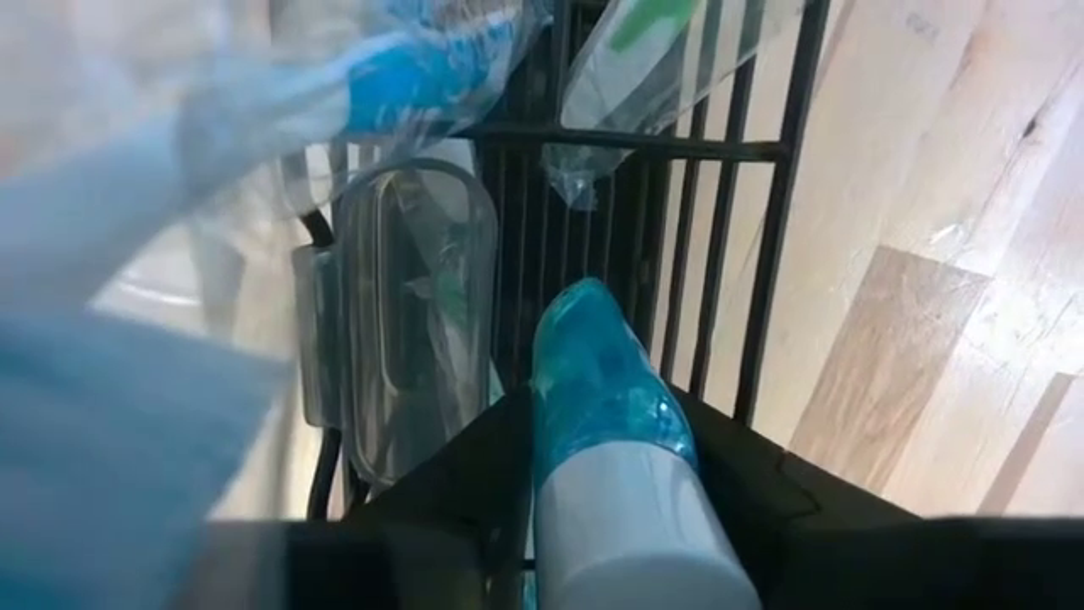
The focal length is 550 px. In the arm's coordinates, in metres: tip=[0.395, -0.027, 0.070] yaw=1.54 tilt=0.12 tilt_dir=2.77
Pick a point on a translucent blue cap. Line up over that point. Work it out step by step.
Translucent blue cap: pixel (605, 393)
Where the gripper would land: (596, 405)
Gap right in the picture ≈ -0.001 m
Gap up in the picture ≈ 0.012 m
Picture right, in the arm's axes = (cos(yaw), sin(yaw)) = (cos(1.54), sin(1.54)) = (0.031, 1.000)
Picture up, in the arm's axes = (-sin(yaw), cos(yaw)) = (-1.000, 0.031)
Move = gap right × picture right + gap up × picture up = -0.001 × (0.031, 1.000) + 0.012 × (-1.000, 0.031) = (-0.012, -0.001) m
Goal = tip + move = (0.395, -0.027) + (-0.012, -0.001) = (0.383, -0.028) m
Length of the move = √((-0.012)² + (-0.001)²) = 0.012 m
Already lined up (within 0.02 m)? 0.012 < 0.02, so yes
